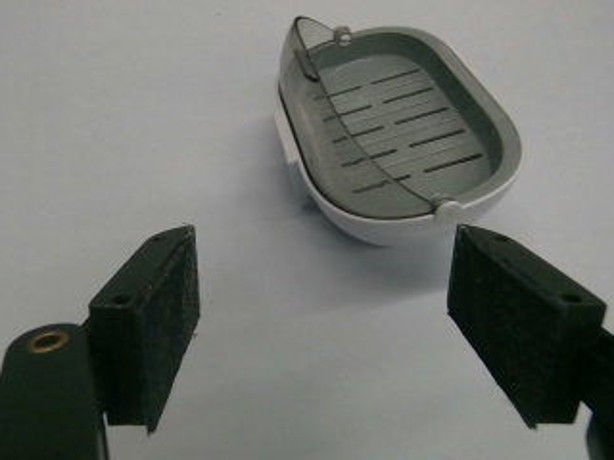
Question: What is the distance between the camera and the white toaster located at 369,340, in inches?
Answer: I'd need a view that shows the white toaster, and this one doesn't.

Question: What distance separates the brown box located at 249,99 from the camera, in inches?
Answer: I'd need a view that shows the brown box, and this one doesn't.

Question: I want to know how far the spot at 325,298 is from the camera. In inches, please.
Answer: 7.0 in

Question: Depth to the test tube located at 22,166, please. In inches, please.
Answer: I don't see any test tube in this image.

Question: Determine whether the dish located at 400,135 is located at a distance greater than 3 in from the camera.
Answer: yes

